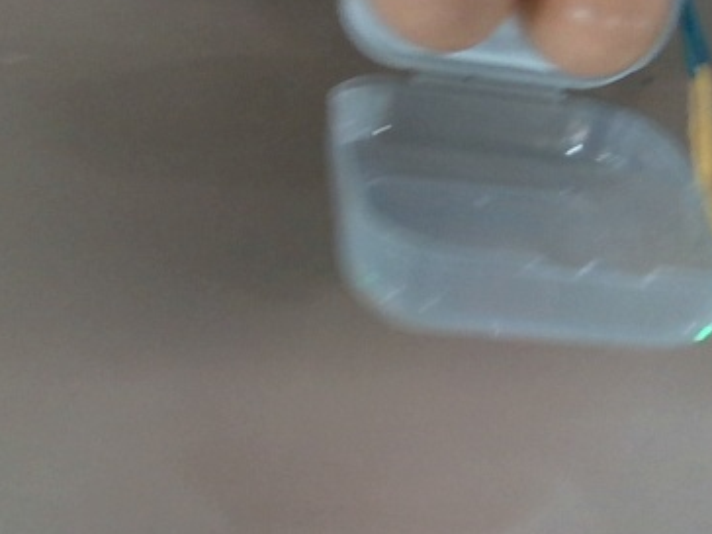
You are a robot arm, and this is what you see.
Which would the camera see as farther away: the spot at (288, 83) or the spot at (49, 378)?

the spot at (49, 378)

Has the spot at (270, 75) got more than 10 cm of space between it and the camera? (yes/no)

yes

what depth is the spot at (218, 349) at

35.1 cm

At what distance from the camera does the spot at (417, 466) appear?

41.6 cm

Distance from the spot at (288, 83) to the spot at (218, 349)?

13.4 cm

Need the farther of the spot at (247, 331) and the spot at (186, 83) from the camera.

the spot at (247, 331)

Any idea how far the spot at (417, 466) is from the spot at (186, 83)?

24.6 cm

